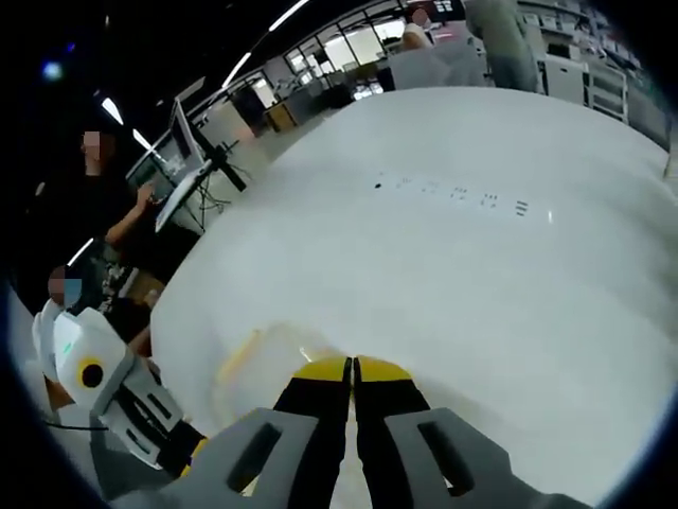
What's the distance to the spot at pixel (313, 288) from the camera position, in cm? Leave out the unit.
26.6
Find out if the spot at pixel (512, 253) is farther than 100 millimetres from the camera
yep
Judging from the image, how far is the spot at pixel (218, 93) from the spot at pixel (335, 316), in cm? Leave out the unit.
626.7
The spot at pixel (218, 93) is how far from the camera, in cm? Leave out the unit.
372.9
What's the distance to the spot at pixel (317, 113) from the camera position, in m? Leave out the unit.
4.260
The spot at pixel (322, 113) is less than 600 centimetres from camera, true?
yep
